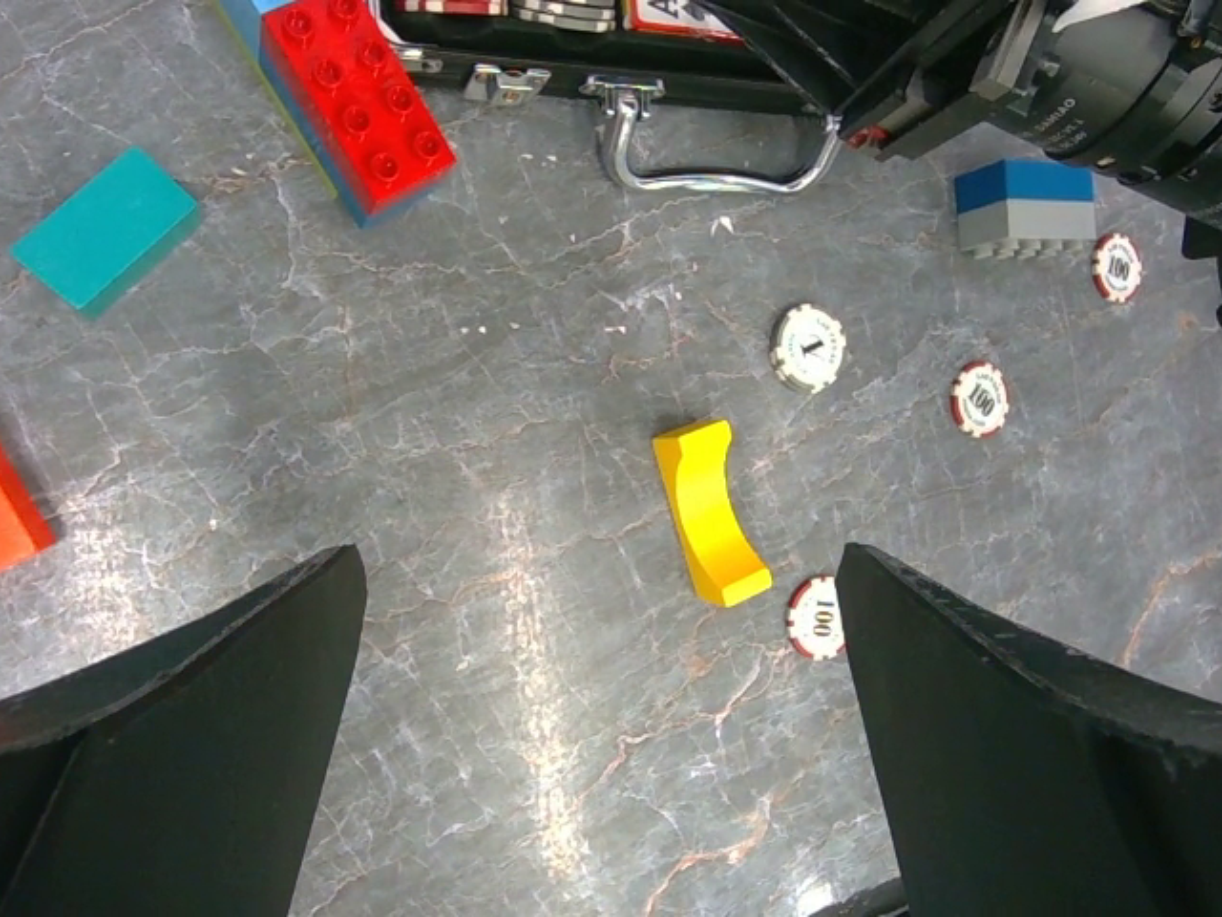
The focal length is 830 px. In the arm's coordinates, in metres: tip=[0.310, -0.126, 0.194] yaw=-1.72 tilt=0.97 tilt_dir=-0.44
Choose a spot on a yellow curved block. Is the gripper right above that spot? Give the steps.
Yellow curved block: at (730, 574)
Going straight down, the gripper lands at: (418, 525)
Offset right in the image ≈ 0.128 m
Offset up in the image ≈ -0.022 m
Image right, in the arm's axes = (cos(yaw), sin(yaw)) = (cos(-1.72), sin(-1.72)) = (-0.149, -0.989)
Image up, in the arm's axes = (-sin(yaw), cos(yaw)) = (0.989, -0.149)
Move = offset right × image right + offset up × image up = 0.128 × (-0.149, -0.989) + (-0.022) × (0.989, -0.149) = (-0.041, -0.123) m
Target = tip + move = (0.310, -0.126) + (-0.041, -0.123) = (0.269, -0.249) m
Distance to move = √((-0.041)² + (-0.123)²) = 0.130 m
Lined up (within 0.02 m)? 0.130 ≥ 0.02, so no
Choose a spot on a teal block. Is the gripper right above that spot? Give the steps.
Teal block: at (128, 218)
Going straight down, the gripper lands at: (418, 525)
Offset right in the image ≈ -0.097 m
Offset up in the image ≈ 0.098 m
Image right, in the arm's axes = (cos(yaw), sin(yaw)) = (cos(-1.72), sin(-1.72)) = (-0.149, -0.989)
Image up, in the arm's axes = (-sin(yaw), cos(yaw)) = (0.989, -0.149)
Move = offset right × image right + offset up × image up = -0.097 × (-0.149, -0.989) + 0.098 × (0.989, -0.149) = (0.111, 0.081) m
Target = tip + move = (0.310, -0.126) + (0.111, 0.081) = (0.421, -0.045) m
Distance to move = √(0.111² + 0.081²) = 0.137 m
Lined up (within 0.02 m)? 0.137 ≥ 0.02, so no
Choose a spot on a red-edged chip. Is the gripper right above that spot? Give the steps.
Red-edged chip: at (814, 602)
Going straight down, the gripper lands at: (418, 525)
Offset right in the image ≈ 0.186 m
Offset up in the image ≈ -0.040 m
Image right, in the arm's axes = (cos(yaw), sin(yaw)) = (cos(-1.72), sin(-1.72)) = (-0.149, -0.989)
Image up, in the arm's axes = (-sin(yaw), cos(yaw)) = (0.989, -0.149)
Move = offset right × image right + offset up × image up = 0.186 × (-0.149, -0.989) + (-0.040) × (0.989, -0.149) = (-0.067, -0.178) m
Target = tip + move = (0.310, -0.126) + (-0.067, -0.178) = (0.243, -0.304) m
Distance to move = √((-0.067)² + (-0.178)²) = 0.190 m
Lined up (within 0.02 m)? 0.190 ≥ 0.02, so no
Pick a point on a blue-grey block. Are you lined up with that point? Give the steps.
Blue-grey block: at (1016, 228)
Going straight down, the gripper lands at: (418, 525)
Offset right in the image ≈ 0.282 m
Offset up in the image ≈ 0.142 m
Image right, in the arm's axes = (cos(yaw), sin(yaw)) = (cos(-1.72), sin(-1.72)) = (-0.149, -0.989)
Image up, in the arm's axes = (-sin(yaw), cos(yaw)) = (0.989, -0.149)
Move = offset right × image right + offset up × image up = 0.282 × (-0.149, -0.989) + 0.142 × (0.989, -0.149) = (0.098, -0.300) m
Target = tip + move = (0.310, -0.126) + (0.098, -0.300) = (0.408, -0.426) m
Distance to move = √(0.098² + (-0.300)²) = 0.316 m
Lined up (within 0.02 m)? 0.316 ≥ 0.02, so no
